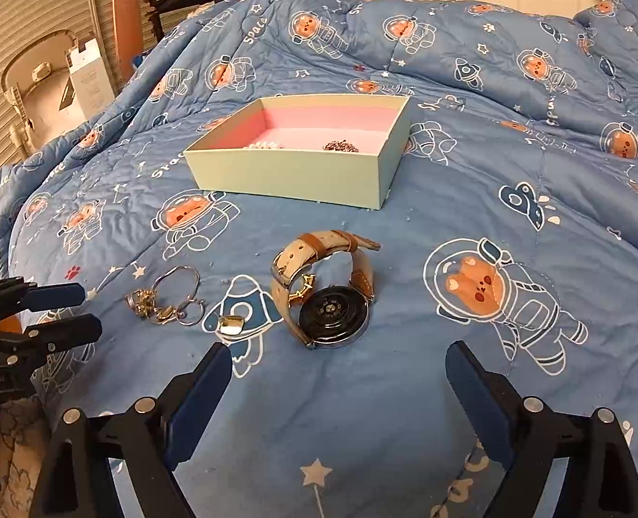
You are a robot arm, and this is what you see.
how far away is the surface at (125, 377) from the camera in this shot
14.1 cm
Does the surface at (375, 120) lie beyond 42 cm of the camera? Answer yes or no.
no
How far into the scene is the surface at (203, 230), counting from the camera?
23.6 cm
